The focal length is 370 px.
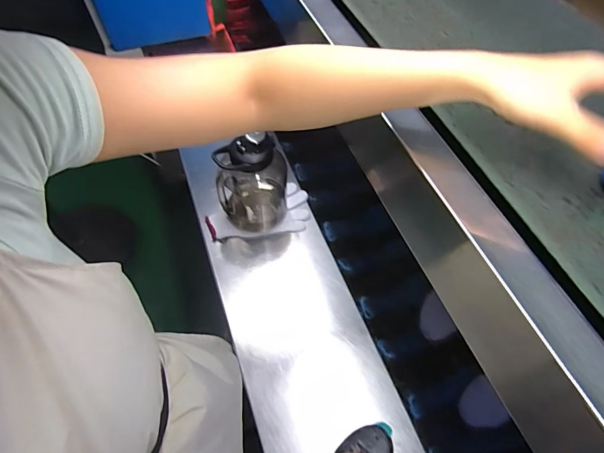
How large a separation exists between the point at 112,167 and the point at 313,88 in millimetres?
1225

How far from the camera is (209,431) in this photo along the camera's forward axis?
1.399 feet

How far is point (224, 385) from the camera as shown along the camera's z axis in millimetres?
483

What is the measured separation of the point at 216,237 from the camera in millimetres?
750

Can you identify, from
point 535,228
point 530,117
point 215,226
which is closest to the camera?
point 530,117

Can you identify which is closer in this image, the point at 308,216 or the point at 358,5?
the point at 358,5

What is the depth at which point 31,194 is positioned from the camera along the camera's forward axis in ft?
0.704

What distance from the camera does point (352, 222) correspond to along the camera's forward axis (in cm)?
81.8

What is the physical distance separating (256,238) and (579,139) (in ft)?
1.922

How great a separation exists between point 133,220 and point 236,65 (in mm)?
1247

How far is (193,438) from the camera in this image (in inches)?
15.95

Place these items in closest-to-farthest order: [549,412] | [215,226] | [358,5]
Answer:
[358,5] → [549,412] → [215,226]

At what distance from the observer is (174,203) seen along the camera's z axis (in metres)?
1.407

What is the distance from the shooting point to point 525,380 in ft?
1.988

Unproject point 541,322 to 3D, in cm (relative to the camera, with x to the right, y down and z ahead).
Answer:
(17.2, 6.9, 26.7)

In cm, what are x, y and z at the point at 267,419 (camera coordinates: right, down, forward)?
(-5.6, 30.9, 59.5)

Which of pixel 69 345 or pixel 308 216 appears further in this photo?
pixel 308 216

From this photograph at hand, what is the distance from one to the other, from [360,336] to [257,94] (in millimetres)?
493

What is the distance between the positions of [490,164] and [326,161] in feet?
1.994

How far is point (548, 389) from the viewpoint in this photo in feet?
1.921

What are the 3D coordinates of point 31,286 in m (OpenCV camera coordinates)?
(-0.147, 0.032, 0.202)

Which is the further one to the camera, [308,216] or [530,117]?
[308,216]

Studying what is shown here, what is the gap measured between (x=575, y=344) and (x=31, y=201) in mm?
366
